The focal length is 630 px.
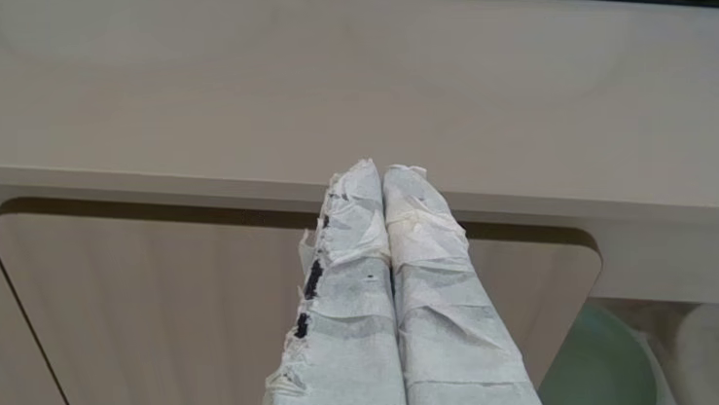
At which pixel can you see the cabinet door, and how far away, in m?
(170, 373), 0.503 m

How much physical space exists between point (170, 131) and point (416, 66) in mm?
191

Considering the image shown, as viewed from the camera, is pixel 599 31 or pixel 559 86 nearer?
pixel 559 86

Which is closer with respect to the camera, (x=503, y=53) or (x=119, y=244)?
(x=119, y=244)

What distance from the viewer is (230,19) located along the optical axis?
0.518 metres

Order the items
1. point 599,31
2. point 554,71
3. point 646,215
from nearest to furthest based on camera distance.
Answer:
point 646,215 → point 554,71 → point 599,31

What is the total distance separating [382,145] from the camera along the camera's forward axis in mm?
413

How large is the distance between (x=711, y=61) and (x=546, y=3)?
144mm

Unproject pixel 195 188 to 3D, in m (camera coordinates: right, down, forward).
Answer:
(-0.100, -0.008, 0.380)

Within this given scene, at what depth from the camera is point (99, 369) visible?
0.501 metres

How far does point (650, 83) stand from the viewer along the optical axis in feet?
1.618

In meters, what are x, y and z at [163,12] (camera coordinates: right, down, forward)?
(-0.162, -0.157, 0.522)

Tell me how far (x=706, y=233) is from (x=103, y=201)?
38.1cm

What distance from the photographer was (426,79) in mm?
473

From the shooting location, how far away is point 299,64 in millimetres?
475

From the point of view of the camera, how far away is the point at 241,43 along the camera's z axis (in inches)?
19.43

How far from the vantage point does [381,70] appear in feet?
1.569

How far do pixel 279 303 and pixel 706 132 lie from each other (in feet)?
1.042
